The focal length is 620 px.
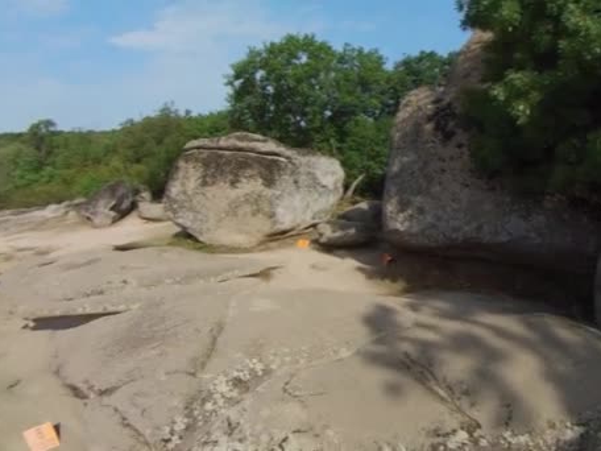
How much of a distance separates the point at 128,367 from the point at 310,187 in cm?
485

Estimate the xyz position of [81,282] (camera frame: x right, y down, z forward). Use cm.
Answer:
(-258, 67, 745)

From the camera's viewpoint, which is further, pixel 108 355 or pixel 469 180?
pixel 469 180

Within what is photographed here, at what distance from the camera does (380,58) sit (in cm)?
1379

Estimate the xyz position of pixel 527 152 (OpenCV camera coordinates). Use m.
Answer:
(2.14, -0.69, 5.73)

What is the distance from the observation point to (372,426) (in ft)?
12.2

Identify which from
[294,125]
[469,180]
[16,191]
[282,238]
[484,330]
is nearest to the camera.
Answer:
[484,330]

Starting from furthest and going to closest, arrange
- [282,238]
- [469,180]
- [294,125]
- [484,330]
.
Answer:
1. [294,125]
2. [282,238]
3. [469,180]
4. [484,330]

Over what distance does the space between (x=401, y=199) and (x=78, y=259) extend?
15.4 feet

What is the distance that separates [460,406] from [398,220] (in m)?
3.05

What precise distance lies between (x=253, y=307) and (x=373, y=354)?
1389 millimetres

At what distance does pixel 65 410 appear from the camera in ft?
14.8

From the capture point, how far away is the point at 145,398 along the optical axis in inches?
171

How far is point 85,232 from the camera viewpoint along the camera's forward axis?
13.5 meters

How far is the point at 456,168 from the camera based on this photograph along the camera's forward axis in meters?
6.58

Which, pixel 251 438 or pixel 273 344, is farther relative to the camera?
pixel 273 344

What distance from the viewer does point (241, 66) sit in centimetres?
1327

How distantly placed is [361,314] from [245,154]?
4.42 m

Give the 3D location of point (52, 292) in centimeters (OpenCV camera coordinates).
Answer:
(-289, 77, 738)

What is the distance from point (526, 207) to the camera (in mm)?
6084

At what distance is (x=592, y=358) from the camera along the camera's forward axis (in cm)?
432

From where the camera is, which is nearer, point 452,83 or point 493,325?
point 493,325

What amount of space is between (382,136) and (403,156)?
5.41 m
